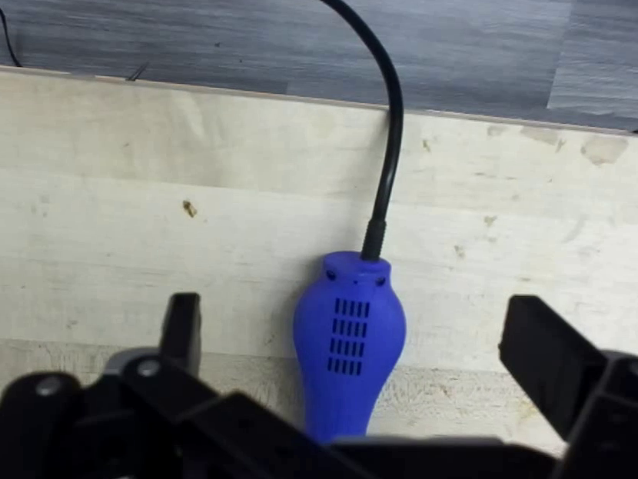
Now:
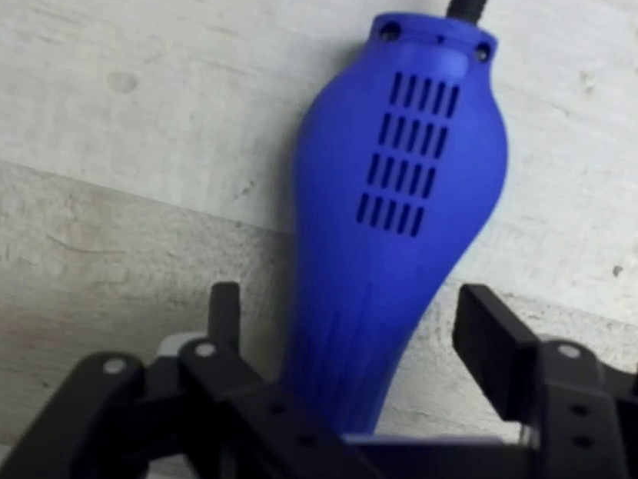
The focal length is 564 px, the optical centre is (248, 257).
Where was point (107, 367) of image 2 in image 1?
on the gripper
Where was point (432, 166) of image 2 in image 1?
[362, 341]
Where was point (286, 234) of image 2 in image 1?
[297, 358]
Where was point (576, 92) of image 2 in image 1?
[454, 257]
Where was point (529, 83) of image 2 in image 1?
[424, 257]
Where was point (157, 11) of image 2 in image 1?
[207, 261]
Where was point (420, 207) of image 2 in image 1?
[359, 361]
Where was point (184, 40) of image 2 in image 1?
[224, 272]
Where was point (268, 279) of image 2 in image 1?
[291, 383]
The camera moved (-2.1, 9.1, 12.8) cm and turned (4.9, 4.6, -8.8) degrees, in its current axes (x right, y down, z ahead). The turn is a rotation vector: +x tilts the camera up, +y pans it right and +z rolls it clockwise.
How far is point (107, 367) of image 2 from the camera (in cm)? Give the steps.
Same point in image 1: it moves with the camera, so can't triangulate
Depth ≈ 11.1 cm
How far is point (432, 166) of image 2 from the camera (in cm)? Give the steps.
Same point in image 1: (362, 341)
Lens distortion: small
Without the rotation = (362, 341) rotated by (-4.9, -4.6, 8.8) degrees = (299, 403)
Shift in y = 403 − 166 = 237 px
Pixels from centre = 403 − 257 = 146 px
Depth = (focal length × move down − pixels from centre × move ahead) / shift = (564 × 9.1 − 146 × 12.8) / 237 = (5132.4 − 1868.8) / 237 = 3263.6 / 237 = 13.8 cm
